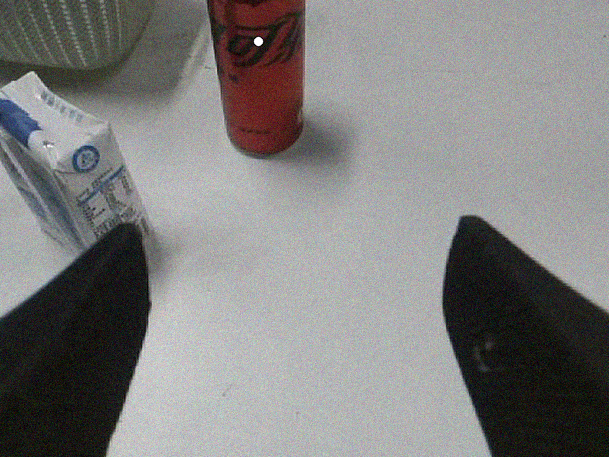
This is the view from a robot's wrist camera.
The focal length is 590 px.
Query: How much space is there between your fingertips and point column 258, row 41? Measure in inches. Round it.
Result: 8
